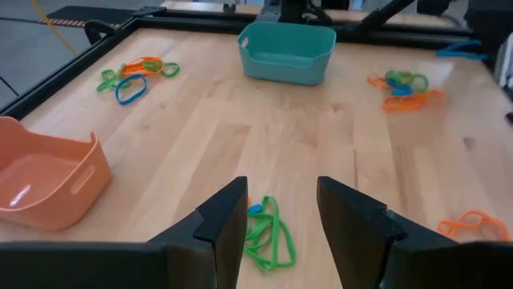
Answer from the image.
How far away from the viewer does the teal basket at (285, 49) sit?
about 477 mm
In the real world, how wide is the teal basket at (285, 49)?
about 143 mm
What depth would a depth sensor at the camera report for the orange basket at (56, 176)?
about 308 mm
